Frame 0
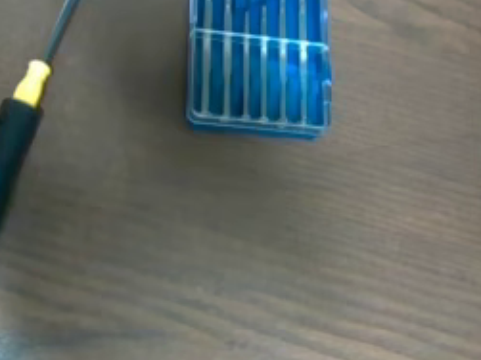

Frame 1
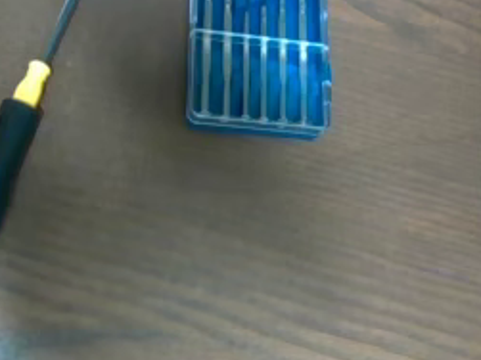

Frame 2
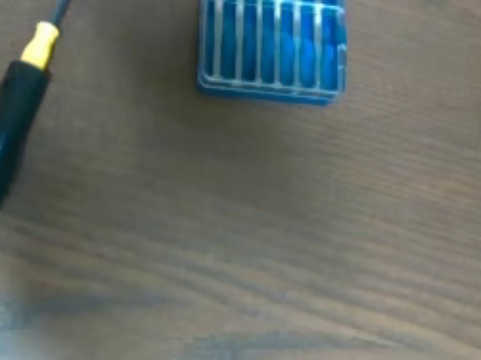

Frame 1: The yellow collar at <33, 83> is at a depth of 27.6 centimeters.
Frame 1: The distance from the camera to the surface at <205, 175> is 30.0 centimeters.
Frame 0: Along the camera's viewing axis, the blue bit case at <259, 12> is 32.3 centimeters out.
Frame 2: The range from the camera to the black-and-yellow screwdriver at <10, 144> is 25.7 centimeters.
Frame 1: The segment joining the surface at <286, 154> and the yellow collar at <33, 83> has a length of 12.7 centimeters.
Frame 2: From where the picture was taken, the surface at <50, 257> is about 26.2 centimeters away.
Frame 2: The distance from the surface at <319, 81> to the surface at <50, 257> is 15.0 centimeters.
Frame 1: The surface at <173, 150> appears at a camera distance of 29.9 centimeters.
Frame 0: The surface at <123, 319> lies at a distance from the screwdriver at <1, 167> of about 8.6 centimeters.
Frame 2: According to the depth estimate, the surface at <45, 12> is 28.7 centimeters from the camera.
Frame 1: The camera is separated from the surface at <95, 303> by 27.0 centimeters.
